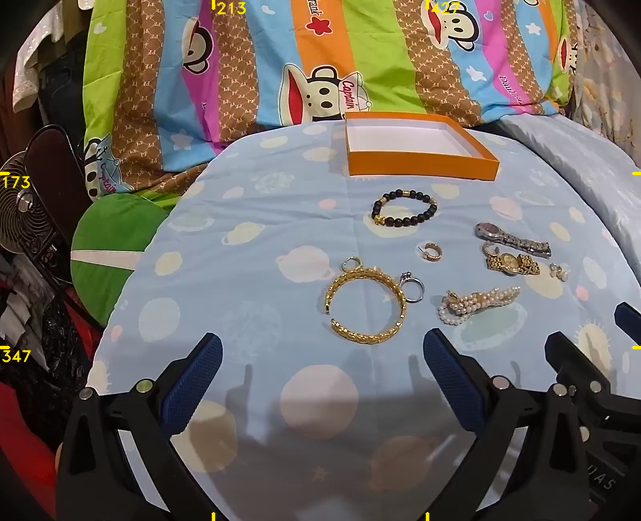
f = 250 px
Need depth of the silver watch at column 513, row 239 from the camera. Its depth is about 7.4 in.
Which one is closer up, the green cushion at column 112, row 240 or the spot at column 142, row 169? The green cushion at column 112, row 240 sits closer.
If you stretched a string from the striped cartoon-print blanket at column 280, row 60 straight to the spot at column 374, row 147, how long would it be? It comes to 13.5 in.
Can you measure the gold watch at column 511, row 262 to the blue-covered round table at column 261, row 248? I'd say 9.1 in.
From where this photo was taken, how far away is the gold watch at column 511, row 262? Roughly 6.7 in from the viewpoint.
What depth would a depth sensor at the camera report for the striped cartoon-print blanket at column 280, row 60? The camera is 16.7 in from the striped cartoon-print blanket at column 280, row 60.
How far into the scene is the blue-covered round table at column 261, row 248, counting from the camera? Somewhere near 8.9 in.
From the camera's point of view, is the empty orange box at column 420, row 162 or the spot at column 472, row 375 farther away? The empty orange box at column 420, row 162 is the farther one.
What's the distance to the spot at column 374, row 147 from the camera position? Depth: 13.6 in.
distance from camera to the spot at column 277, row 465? Approximately 4.1 in.
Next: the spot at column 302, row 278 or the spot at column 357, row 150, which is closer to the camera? The spot at column 302, row 278.
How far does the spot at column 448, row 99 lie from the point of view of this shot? It's about 17.2 in away.
